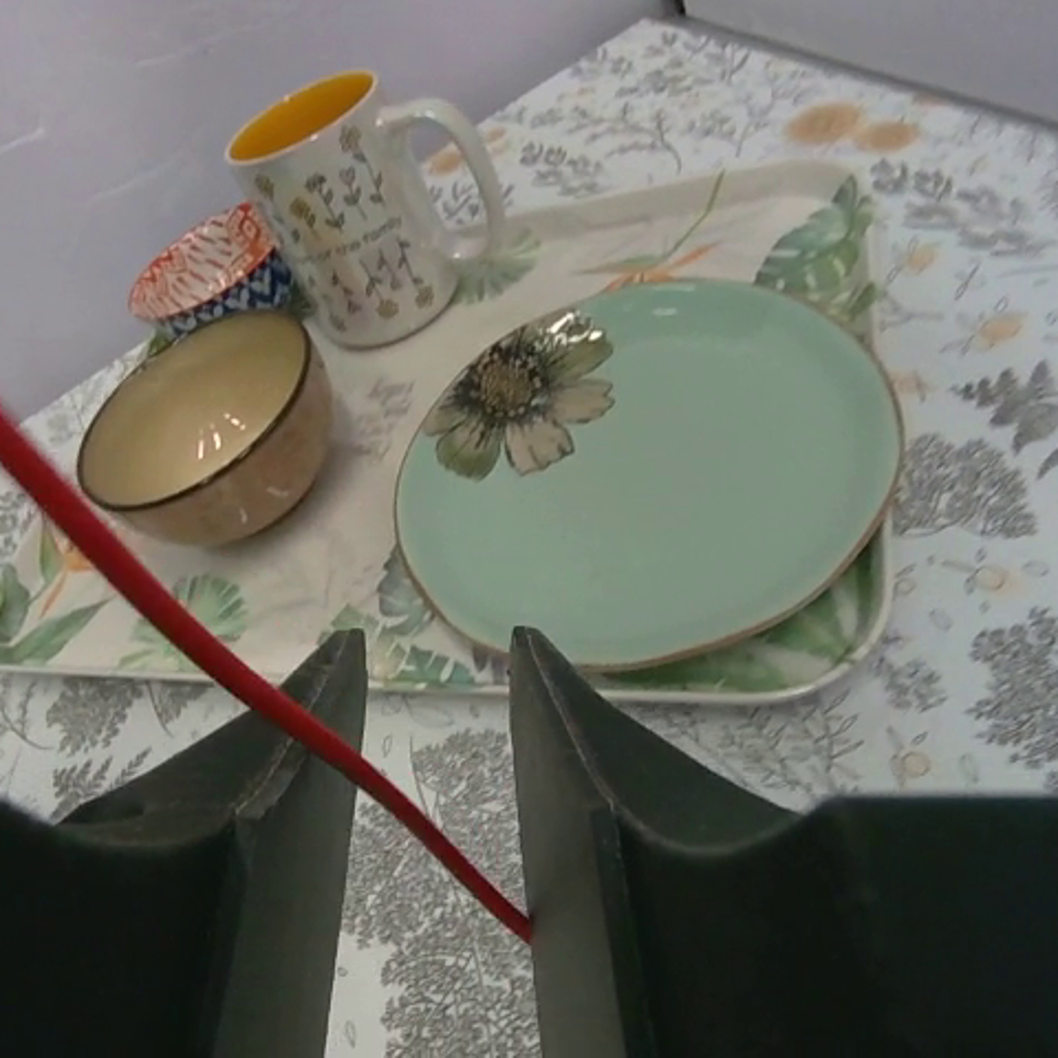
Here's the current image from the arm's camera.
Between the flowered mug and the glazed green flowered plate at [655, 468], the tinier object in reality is the flowered mug.
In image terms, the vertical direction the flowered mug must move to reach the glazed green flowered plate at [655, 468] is down.
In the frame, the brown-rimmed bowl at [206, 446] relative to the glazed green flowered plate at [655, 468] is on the left.
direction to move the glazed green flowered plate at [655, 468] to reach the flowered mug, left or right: left
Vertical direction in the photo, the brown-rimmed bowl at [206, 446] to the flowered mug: up.
